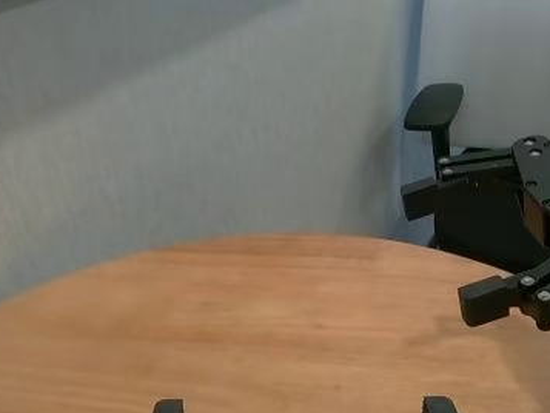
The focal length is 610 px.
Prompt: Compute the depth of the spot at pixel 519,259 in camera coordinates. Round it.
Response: About 103 centimeters from the camera.

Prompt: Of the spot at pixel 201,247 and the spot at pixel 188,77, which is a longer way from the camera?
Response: The spot at pixel 188,77, it's more distant.

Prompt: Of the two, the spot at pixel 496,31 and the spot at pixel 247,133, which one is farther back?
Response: It would be the spot at pixel 496,31.

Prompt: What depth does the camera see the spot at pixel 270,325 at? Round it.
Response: Looks like 43 centimeters.

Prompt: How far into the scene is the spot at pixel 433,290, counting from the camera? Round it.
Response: It's roughly 45 centimeters from the lens.

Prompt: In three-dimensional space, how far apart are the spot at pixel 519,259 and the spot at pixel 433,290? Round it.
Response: That's roughly 66 centimeters.

